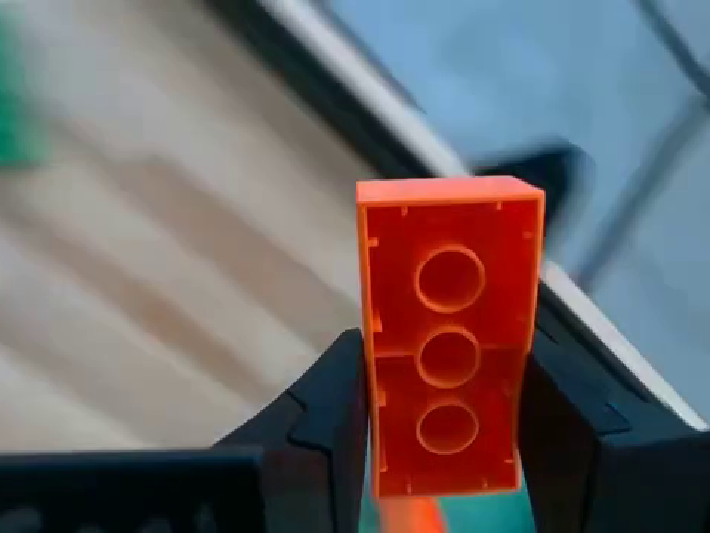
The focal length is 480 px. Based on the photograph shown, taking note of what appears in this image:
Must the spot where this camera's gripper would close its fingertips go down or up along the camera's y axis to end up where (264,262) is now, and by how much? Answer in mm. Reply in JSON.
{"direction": "up", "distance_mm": 21}

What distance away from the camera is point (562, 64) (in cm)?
102.0

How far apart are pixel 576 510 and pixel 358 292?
217mm

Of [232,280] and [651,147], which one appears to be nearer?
[232,280]

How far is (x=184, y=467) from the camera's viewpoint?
0.037 metres

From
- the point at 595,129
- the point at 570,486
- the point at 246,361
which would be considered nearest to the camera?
the point at 570,486

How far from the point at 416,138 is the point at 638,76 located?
1.085 meters

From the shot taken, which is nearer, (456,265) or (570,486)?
(570,486)

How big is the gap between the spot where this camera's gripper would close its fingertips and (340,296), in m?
0.165

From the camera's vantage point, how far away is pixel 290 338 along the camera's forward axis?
0.263 metres

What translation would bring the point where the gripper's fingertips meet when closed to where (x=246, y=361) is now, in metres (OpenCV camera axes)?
(-0.075, 0.031, 0.148)

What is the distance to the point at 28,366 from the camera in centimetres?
22.7

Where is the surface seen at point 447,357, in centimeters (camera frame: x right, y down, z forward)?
(1.8, 1.7, 9.0)

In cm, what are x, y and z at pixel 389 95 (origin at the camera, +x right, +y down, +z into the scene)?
(2.1, -9.8, 27.7)

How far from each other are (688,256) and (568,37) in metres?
0.617

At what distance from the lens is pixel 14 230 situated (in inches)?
8.86

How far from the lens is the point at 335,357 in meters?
0.091

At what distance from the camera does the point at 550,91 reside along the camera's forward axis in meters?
1.009

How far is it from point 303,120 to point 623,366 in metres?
0.258

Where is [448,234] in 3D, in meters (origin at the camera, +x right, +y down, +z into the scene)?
(0.016, -0.005, 0.082)

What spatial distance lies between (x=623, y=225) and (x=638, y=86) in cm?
32.9

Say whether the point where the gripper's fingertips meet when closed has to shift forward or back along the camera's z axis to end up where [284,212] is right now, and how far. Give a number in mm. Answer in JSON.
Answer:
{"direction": "forward", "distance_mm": 153}

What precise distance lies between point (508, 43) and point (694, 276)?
0.753m

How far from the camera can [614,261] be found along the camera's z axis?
108.8cm

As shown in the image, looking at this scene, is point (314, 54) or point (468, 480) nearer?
point (468, 480)

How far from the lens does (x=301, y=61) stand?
0.261 meters

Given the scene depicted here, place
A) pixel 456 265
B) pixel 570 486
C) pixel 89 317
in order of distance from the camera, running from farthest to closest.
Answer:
pixel 89 317 > pixel 456 265 > pixel 570 486
